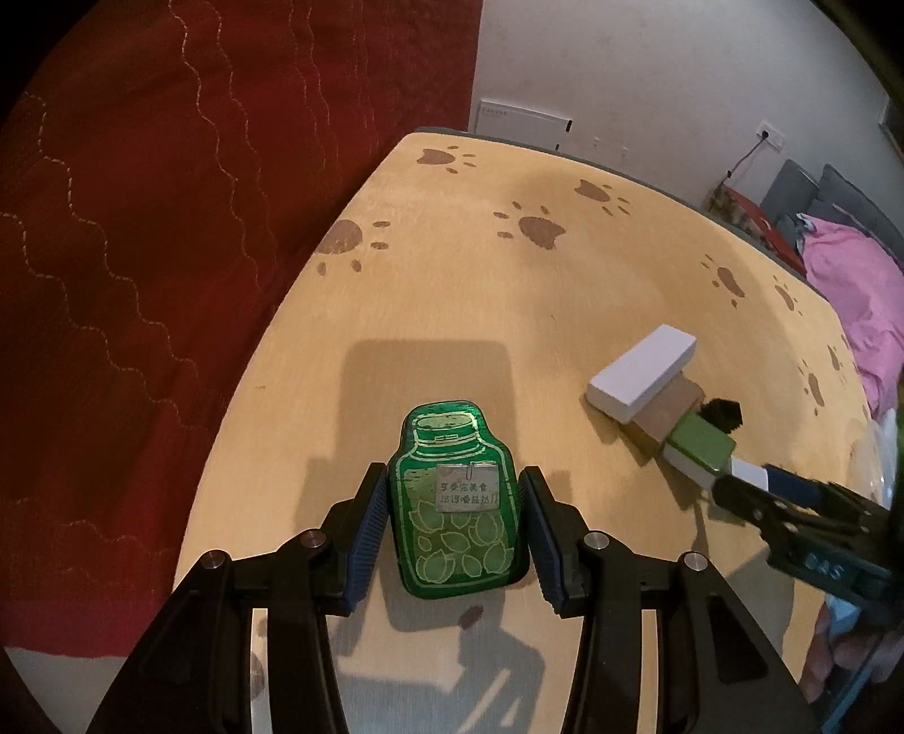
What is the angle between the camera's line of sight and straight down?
30 degrees
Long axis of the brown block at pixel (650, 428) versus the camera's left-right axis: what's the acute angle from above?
35 degrees
